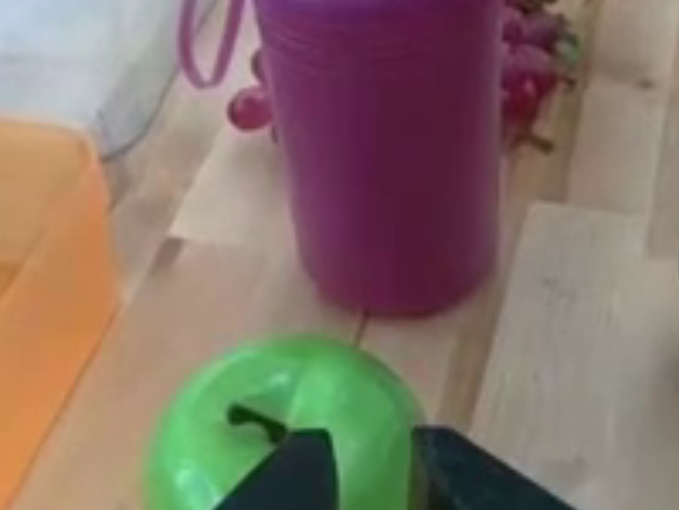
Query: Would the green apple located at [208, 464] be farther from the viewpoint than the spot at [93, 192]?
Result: No
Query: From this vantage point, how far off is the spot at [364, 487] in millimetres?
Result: 267
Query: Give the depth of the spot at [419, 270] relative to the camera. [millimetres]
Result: 367
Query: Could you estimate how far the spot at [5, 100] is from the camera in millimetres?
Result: 494
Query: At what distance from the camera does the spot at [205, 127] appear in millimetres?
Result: 468
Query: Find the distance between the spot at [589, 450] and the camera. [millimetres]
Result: 344
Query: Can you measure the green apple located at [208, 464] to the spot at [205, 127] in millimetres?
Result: 225
